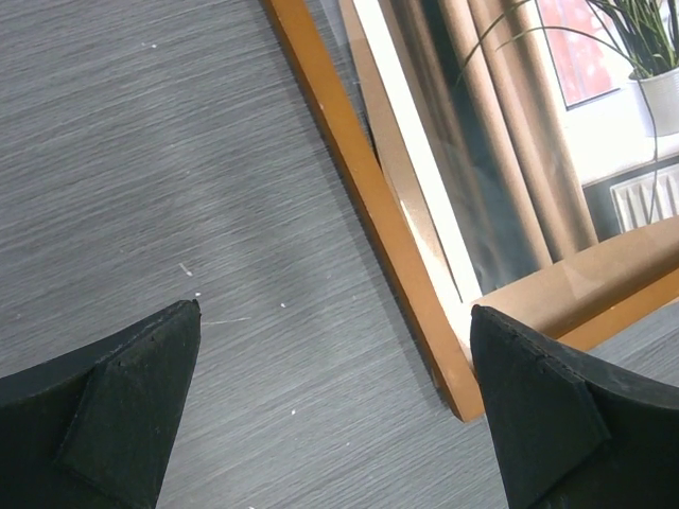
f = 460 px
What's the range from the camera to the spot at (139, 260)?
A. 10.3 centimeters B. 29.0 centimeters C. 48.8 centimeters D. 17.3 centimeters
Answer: B. 29.0 centimeters
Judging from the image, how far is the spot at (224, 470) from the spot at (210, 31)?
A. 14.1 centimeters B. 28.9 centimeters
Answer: B. 28.9 centimeters
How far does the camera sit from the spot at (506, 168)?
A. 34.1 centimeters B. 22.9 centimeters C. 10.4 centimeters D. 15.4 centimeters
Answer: A. 34.1 centimeters
